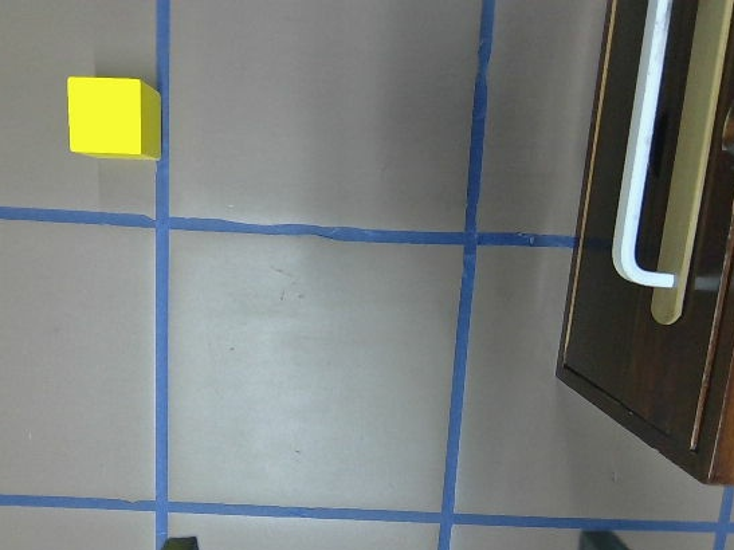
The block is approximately 6.4 centimeters in width.
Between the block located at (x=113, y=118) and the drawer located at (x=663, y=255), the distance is 35.4 centimeters.
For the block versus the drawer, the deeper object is the block.
